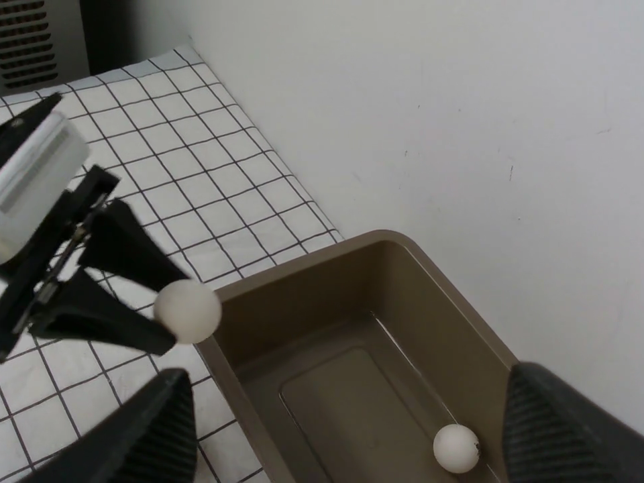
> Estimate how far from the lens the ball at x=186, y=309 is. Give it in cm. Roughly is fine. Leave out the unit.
36
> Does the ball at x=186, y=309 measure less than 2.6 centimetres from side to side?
no
